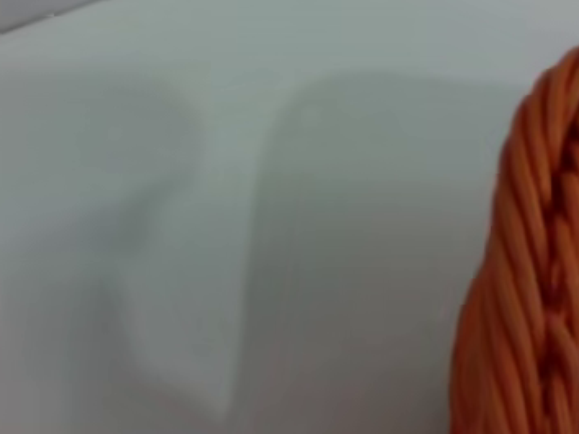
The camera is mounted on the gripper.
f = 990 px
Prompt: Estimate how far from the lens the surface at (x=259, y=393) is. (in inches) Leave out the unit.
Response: 11.5

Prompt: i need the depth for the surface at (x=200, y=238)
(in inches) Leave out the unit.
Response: 12.0

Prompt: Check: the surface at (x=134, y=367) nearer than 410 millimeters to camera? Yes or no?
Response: yes

